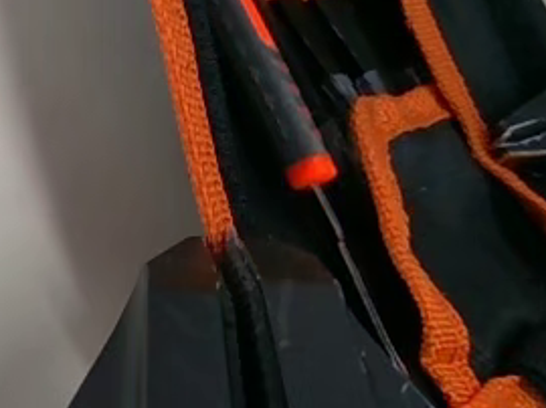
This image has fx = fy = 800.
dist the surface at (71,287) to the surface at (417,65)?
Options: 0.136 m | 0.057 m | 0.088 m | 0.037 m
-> 0.088 m
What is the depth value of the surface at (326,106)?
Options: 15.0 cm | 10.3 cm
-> 15.0 cm
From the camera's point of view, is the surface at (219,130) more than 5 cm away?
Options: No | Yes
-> Yes
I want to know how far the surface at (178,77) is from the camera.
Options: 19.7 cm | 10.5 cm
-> 10.5 cm
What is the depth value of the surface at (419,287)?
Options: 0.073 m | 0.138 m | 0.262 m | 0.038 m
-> 0.138 m
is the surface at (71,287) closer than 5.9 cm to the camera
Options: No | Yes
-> No
